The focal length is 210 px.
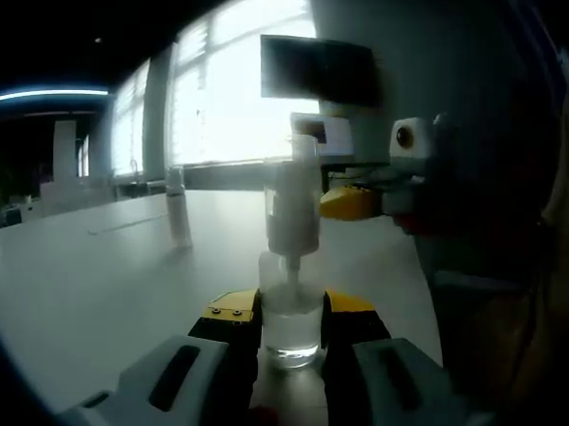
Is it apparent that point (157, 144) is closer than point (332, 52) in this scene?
No

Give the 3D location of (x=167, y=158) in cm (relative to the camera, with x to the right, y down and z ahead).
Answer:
(-131.0, -60.1, 199.2)

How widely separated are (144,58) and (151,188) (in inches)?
89.19

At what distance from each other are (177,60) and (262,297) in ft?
8.92

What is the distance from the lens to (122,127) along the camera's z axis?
2.47 m

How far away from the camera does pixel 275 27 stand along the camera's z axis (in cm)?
116.9

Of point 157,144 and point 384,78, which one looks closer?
point 384,78

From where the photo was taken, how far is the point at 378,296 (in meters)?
0.17

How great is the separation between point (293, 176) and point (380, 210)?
0.13m

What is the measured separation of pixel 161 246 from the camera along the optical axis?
0.33 metres

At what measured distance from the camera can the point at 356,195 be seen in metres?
0.18

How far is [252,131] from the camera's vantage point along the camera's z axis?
1.47 meters

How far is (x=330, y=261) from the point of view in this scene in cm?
25.3

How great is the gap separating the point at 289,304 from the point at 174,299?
0.15 metres

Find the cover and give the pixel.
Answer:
[301,157]

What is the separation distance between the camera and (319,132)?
942 millimetres

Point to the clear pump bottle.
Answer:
(292,316)

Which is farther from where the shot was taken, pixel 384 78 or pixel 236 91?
pixel 236 91

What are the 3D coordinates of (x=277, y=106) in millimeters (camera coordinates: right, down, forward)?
(-47, -755, 1342)
